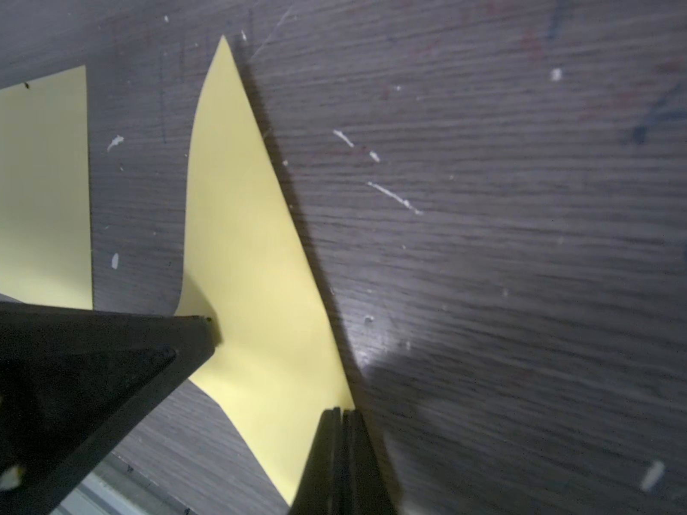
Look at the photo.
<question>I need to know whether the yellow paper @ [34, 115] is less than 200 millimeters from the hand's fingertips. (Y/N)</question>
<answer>N</answer>
